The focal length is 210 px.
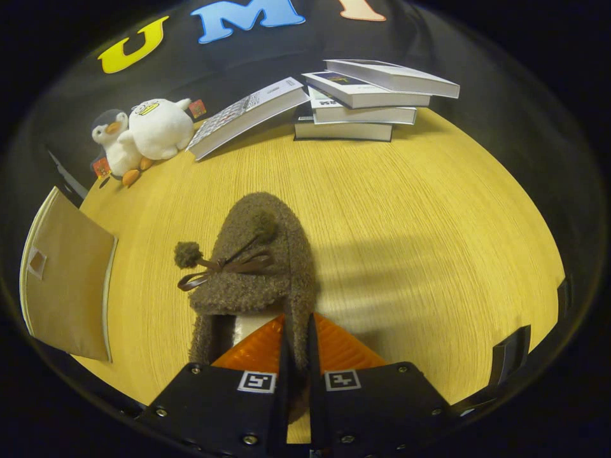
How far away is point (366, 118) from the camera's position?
0.275 meters

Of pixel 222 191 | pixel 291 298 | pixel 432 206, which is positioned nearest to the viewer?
pixel 291 298

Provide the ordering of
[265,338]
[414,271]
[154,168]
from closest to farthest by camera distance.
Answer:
[265,338] < [414,271] < [154,168]

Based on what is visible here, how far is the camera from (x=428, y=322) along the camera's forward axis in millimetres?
157

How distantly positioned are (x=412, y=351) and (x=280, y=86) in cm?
50.7

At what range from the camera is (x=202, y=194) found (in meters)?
0.293

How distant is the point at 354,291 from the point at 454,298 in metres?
0.110

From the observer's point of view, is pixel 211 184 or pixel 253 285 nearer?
pixel 253 285

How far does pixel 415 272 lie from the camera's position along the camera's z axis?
188 mm

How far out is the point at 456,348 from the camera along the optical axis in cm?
13.2

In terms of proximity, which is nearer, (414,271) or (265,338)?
(265,338)

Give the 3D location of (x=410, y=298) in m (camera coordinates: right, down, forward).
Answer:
(0.103, 0.076, 0.175)

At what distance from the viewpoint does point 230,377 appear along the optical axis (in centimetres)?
6.1

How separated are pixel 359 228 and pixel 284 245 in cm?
9.5

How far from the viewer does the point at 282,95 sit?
270 millimetres

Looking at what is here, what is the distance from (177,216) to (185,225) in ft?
0.108

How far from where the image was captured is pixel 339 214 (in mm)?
239

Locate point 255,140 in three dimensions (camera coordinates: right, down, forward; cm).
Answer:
(-9.0, -18.7, 34.6)

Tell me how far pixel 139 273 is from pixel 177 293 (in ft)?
0.318

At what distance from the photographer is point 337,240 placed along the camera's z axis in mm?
221

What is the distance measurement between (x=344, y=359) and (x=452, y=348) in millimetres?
149

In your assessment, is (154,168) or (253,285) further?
(154,168)

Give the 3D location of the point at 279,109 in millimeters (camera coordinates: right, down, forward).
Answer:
(-42, -228, 290)
